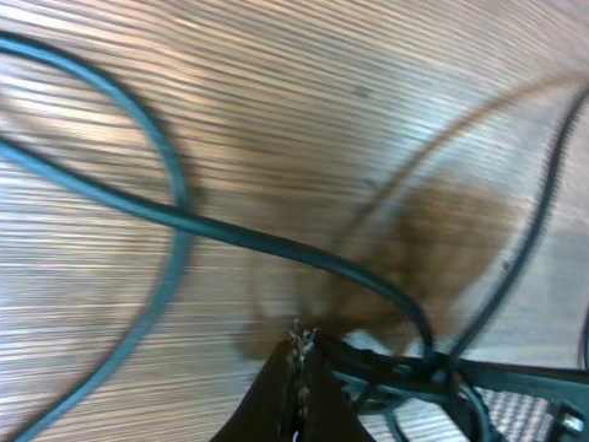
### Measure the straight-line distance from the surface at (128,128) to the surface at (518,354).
Approximately 10.5 inches.

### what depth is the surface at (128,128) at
Approximately 4.9 inches.

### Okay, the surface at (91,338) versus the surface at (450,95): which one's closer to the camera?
The surface at (91,338).

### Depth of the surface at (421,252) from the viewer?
Approximately 7.6 inches.

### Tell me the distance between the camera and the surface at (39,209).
Approximately 4.8 inches.

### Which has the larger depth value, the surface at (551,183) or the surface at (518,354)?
The surface at (518,354).

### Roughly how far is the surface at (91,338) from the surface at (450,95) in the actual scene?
Approximately 6.7 inches.

